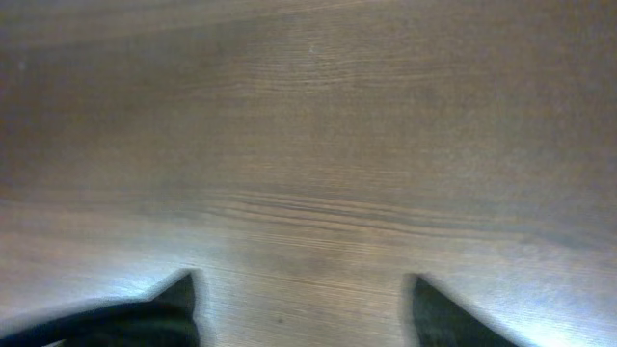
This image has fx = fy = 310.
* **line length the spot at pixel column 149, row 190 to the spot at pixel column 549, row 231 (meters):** 0.493
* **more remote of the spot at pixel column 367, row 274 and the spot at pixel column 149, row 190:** spot at pixel column 149, row 190
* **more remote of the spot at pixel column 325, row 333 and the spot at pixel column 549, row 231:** spot at pixel column 325, row 333
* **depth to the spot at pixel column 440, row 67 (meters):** 0.351
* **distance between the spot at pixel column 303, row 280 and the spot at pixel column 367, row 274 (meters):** 0.079
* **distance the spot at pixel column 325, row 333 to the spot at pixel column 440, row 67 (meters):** 0.337
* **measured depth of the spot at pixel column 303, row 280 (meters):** 0.383
